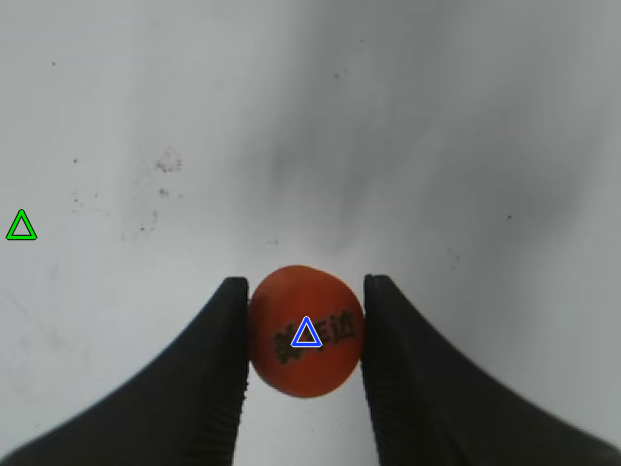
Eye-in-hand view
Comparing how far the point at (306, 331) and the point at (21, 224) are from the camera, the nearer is the point at (306, 331).
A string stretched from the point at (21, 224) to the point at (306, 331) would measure 0.106 m.
